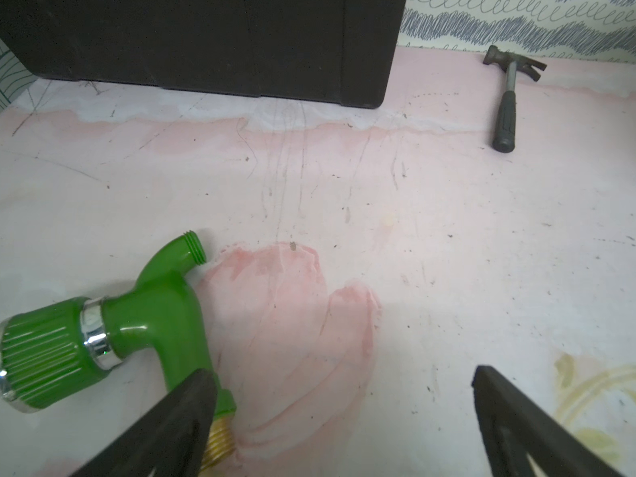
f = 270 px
How much space is there between your fingertips and the small hammer?
=> 366mm
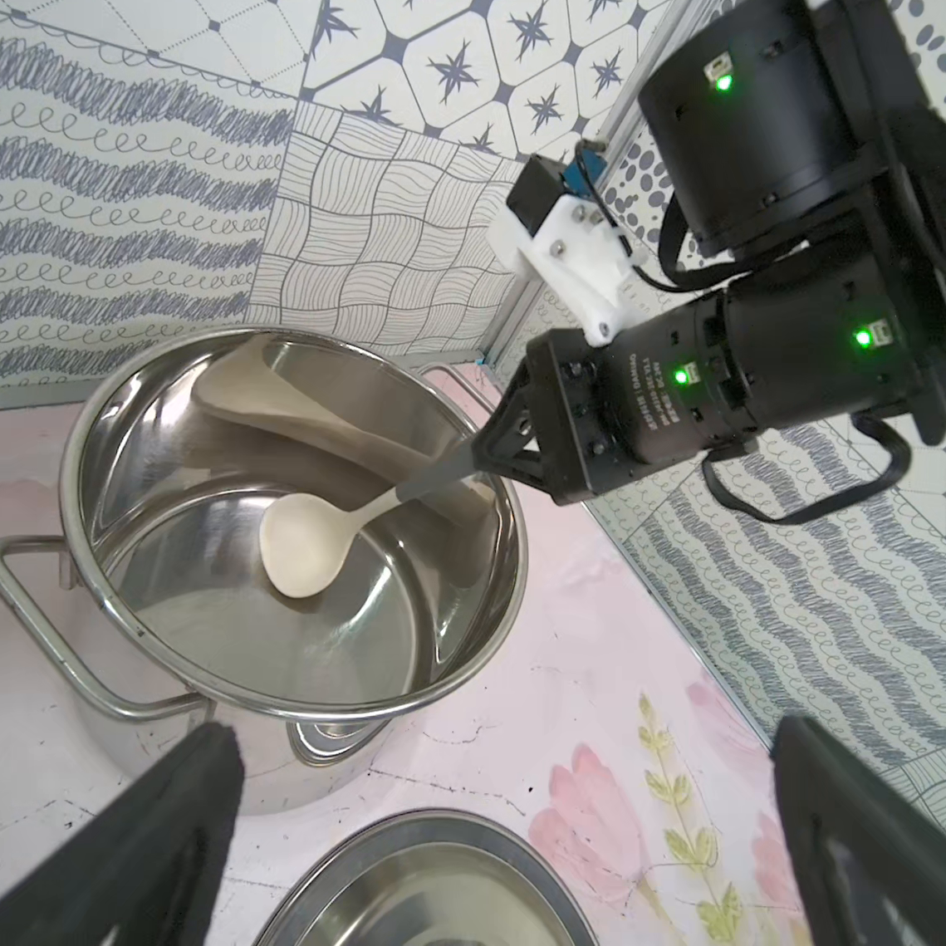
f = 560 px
How much space is there between your fingertips and the spoon at column 308, row 532?
=> 397mm
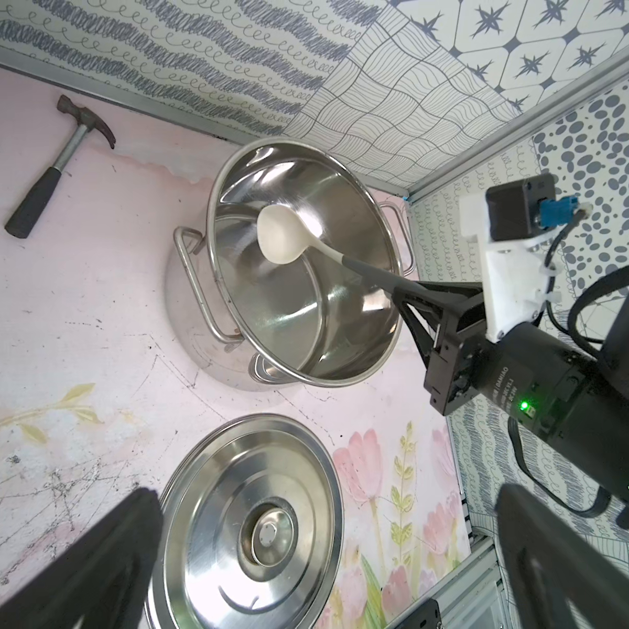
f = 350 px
How much space is there between your fingertips and the pot at column 287, row 324?
=> 444mm
